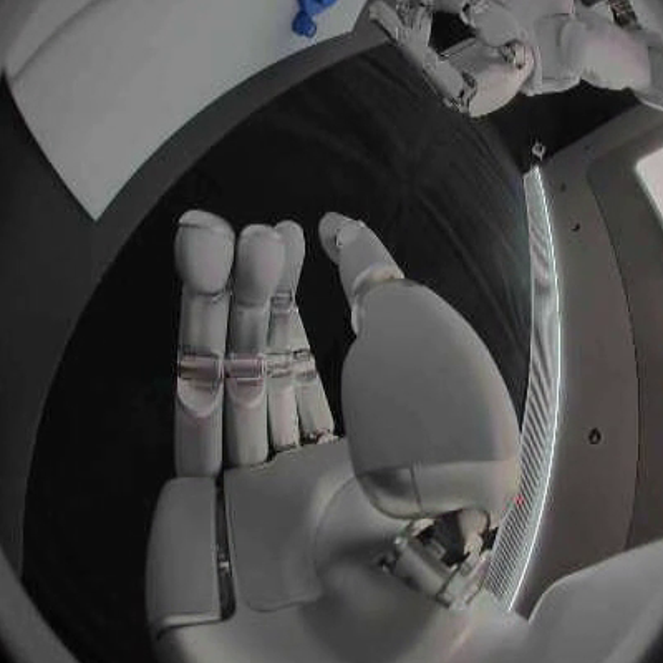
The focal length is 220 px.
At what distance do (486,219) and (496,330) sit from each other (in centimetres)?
58.6

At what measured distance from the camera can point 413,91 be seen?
99.0 centimetres

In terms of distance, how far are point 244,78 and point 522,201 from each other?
2.762 metres

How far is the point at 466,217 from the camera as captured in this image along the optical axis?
1030 millimetres

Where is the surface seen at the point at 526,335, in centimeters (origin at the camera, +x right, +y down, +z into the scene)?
(143.3, 5.1, 127.2)

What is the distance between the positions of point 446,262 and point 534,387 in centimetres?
116.7

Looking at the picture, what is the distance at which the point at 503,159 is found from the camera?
5.066 ft

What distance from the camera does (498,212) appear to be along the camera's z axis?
1256 millimetres

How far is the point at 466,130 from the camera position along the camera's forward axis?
1.234 m

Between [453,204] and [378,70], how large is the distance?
747 millimetres

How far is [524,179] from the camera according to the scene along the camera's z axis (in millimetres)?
1861

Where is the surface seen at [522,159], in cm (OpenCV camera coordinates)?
(237.4, -165.7, 179.7)

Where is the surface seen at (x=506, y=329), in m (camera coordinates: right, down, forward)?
(1.059, 0.005, 1.107)

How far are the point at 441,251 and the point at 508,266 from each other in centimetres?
80.3

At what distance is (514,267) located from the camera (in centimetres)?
128.2

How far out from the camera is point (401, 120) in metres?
0.897

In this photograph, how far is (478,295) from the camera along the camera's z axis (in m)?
0.989

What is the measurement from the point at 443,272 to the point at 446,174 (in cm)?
52.0
